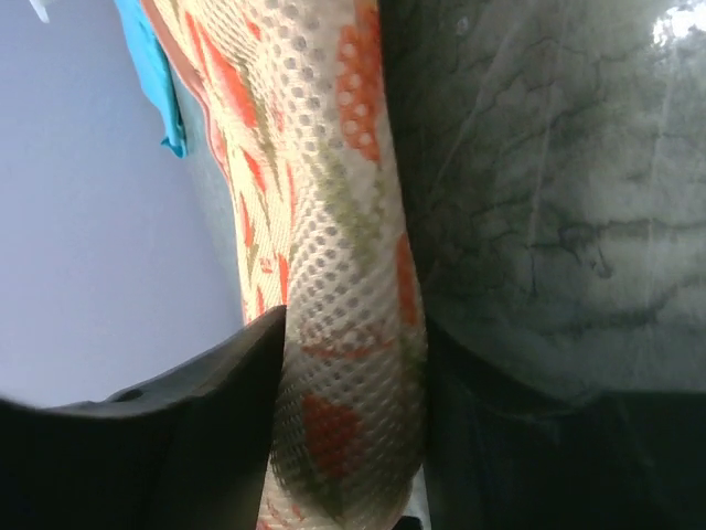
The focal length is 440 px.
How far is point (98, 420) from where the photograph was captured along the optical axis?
45 mm

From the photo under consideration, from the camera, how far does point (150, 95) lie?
0.643 metres

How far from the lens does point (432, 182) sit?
125 mm

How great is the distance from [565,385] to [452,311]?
0.138ft

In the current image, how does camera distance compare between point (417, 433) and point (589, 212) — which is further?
point (417, 433)

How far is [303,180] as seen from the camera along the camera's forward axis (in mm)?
97

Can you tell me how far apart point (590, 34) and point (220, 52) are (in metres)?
0.111

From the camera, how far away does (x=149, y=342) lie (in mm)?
759

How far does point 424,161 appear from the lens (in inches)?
4.95

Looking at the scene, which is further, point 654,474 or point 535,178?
point 535,178

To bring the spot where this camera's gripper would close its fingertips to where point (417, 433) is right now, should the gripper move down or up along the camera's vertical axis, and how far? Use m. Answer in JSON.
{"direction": "down", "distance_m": 0.024}

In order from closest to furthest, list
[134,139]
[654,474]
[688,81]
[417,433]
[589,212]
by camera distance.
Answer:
[654,474] → [688,81] → [589,212] → [417,433] → [134,139]

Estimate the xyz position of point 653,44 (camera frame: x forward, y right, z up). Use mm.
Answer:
(64, 44, 33)

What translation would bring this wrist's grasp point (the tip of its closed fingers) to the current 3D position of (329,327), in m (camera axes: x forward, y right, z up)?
(-0.050, -0.002, 0.004)

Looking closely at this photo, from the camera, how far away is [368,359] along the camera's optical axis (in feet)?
0.327

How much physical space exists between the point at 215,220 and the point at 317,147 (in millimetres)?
557

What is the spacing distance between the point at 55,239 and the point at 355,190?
0.777 metres

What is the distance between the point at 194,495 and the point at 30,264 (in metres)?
0.789

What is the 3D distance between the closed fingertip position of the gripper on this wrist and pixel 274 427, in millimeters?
44

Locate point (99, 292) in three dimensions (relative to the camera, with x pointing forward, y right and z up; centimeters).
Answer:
(72.3, -44.1, -4.9)

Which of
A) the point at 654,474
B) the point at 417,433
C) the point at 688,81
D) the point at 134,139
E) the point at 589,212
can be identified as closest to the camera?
the point at 654,474

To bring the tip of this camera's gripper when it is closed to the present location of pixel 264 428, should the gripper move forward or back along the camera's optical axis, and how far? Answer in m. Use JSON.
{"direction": "back", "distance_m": 0.034}

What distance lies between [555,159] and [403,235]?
0.036m

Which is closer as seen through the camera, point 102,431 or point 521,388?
point 102,431

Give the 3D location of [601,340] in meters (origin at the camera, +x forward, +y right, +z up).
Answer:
(0.090, 0.050, -0.016)

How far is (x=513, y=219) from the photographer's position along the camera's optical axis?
102 mm

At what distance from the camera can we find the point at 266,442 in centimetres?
11.8
